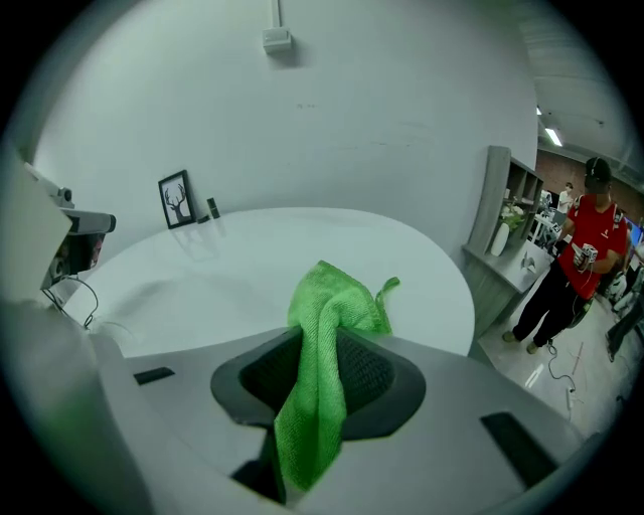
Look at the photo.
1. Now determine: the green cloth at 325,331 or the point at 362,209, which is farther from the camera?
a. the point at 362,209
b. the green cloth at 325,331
a
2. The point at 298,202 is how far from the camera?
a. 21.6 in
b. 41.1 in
a
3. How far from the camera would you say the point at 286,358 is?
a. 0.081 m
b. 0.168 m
a
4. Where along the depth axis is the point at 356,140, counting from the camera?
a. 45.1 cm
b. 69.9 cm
a
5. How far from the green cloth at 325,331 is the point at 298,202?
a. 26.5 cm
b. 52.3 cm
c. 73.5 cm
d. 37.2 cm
b
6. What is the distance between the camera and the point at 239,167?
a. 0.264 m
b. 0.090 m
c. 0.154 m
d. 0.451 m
d
